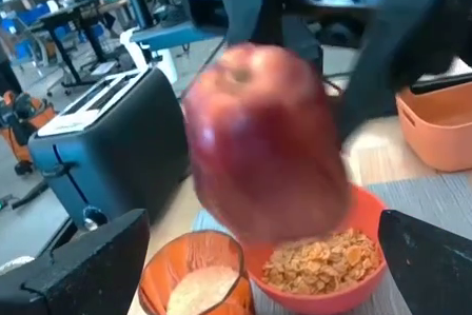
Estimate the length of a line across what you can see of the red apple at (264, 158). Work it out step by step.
Real size ≈ 7.2 cm
Opposite edges: (238, 45), (284, 239)
Apparent size = √((284 − 238)² + (239 − 45)²) = 199 px
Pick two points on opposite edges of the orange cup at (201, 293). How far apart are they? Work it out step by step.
Real size ≈ 8.6 cm
Opposite edges: (140, 301), (249, 288)
Apparent size = √((249 − 140)² + (301 − 288)²) = 110 px
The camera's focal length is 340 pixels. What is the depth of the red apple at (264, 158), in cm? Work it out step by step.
Depth = focal length × real size / apparent size = 340 × 7.2 / 199 = 12.3 cm
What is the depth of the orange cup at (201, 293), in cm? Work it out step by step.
Depth = focal length × real size / apparent size = 340 × 8.6 / 110 = 26.6 cm
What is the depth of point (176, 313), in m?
0.29
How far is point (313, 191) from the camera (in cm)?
12.1
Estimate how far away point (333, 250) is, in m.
0.35
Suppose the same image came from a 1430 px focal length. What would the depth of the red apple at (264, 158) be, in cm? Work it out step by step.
Depth = focal length × real size / apparent size = 1430 × 7.2 / 199 = 51.7 cm
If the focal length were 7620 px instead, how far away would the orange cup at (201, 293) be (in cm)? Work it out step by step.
Depth = focal length × real size / apparent size = 7620 × 8.6 / 110 = 595.7 cm
